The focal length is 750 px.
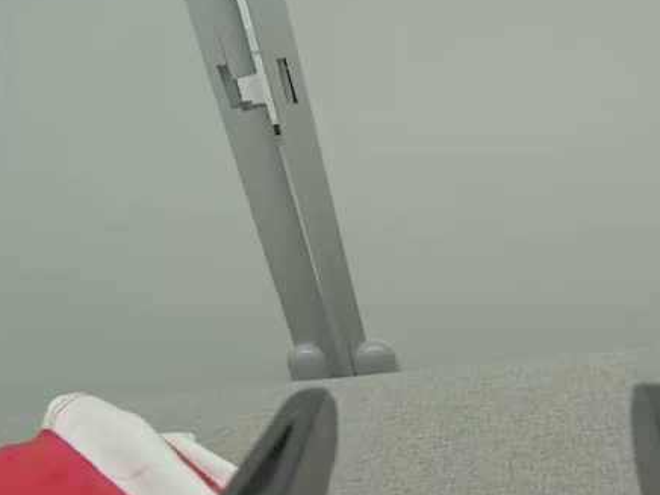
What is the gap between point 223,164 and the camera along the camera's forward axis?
0.690 m

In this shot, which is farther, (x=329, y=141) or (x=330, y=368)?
(x=330, y=368)

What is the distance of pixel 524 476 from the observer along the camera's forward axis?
0.924 feet

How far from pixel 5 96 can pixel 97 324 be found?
0.734 ft

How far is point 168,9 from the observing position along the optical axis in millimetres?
652

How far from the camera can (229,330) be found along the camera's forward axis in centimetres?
75.5

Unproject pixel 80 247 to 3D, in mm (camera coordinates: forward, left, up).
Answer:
(756, 231, -3)

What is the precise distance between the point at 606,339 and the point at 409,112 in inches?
10.59

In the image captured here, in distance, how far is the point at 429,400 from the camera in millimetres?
361

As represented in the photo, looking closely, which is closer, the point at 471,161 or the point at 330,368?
the point at 471,161

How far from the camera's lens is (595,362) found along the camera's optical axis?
1.184ft

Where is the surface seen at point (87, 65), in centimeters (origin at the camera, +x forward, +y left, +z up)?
(68.5, 19.8, 14.8)

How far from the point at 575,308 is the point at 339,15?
0.315 m

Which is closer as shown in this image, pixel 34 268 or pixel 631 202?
pixel 631 202

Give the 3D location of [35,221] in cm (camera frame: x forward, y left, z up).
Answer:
(75.5, 27.0, 2.0)

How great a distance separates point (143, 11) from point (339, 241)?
241 millimetres

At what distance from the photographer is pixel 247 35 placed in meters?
0.641

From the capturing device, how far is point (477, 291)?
0.667m

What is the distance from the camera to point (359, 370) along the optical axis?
2.365 ft

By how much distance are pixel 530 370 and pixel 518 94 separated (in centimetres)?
29.6

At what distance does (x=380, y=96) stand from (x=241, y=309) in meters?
0.251
